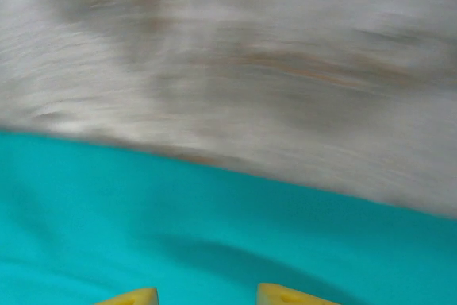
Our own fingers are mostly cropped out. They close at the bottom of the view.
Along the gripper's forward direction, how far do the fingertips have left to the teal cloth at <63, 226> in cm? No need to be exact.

I'd say 9 centimetres.

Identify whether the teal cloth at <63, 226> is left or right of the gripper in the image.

Left, I think.

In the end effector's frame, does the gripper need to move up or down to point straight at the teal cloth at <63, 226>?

The gripper should go down.

